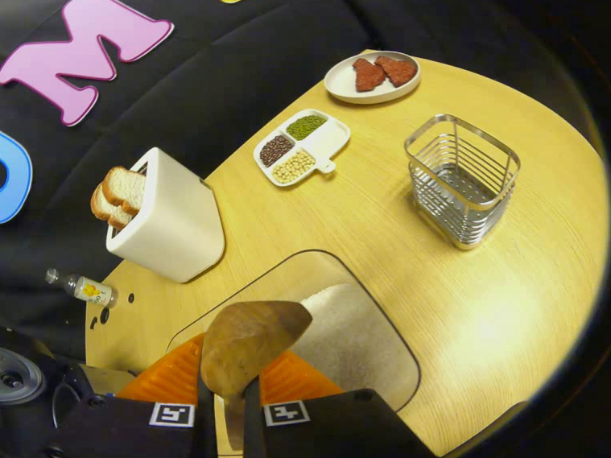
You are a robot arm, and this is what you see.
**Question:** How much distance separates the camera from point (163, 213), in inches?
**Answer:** 11.7 in

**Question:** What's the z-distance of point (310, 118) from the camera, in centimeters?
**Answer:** 46.6 cm

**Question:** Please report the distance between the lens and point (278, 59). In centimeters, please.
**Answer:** 55.7 cm

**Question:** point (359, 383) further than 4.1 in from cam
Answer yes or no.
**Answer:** yes

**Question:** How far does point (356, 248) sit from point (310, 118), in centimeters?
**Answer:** 30.9 cm

